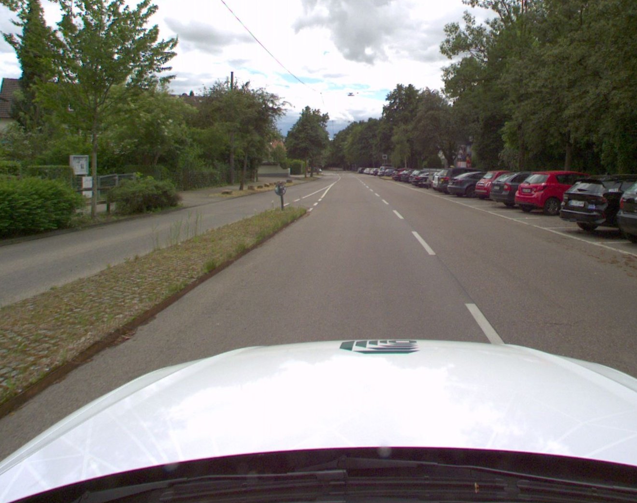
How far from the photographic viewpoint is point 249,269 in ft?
24.3

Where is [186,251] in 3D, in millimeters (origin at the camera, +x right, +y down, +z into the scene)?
(-2200, -47, 8544)

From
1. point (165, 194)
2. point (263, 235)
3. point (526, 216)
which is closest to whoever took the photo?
point (263, 235)

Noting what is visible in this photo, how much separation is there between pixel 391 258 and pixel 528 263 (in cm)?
219

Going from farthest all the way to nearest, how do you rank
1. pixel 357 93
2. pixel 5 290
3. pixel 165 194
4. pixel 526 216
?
pixel 357 93
pixel 165 194
pixel 526 216
pixel 5 290

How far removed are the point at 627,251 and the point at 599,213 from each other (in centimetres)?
175

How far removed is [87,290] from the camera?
20.2ft

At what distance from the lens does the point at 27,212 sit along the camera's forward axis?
1092 cm

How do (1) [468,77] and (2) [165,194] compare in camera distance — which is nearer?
(2) [165,194]

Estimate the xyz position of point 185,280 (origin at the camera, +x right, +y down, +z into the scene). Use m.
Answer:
(-1.63, 0.32, 6.36)

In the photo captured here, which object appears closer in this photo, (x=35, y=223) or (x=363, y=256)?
(x=363, y=256)

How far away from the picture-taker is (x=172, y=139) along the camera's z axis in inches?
957

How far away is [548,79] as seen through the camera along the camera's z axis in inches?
712

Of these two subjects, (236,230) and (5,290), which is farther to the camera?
(236,230)

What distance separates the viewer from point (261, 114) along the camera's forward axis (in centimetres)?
2972

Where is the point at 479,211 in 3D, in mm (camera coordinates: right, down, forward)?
(5851, -1369, 16334)

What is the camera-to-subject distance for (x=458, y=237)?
393 inches

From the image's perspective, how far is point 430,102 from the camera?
4674 cm

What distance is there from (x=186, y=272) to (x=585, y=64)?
16.8 metres

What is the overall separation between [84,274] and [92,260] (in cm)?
117

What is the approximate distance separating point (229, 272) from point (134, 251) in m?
3.29

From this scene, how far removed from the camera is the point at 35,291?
669cm

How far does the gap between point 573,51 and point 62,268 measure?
18.5 m
